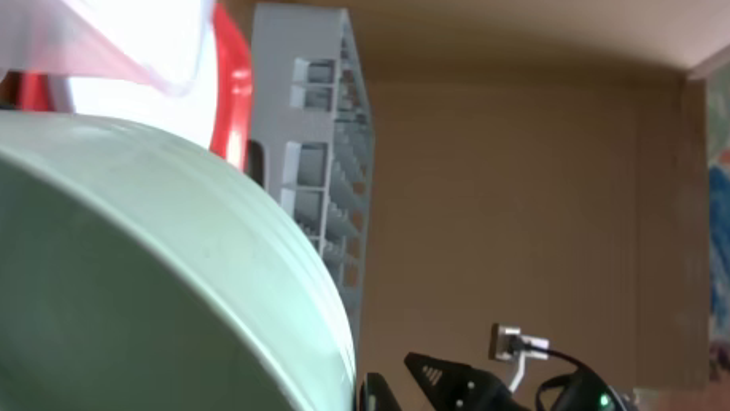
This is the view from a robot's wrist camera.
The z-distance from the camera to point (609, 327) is 37 inches.
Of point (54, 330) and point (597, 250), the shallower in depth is point (54, 330).
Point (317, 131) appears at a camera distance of 22 inches.
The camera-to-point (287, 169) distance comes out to 22 inches.
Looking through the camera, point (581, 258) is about 38 inches away.
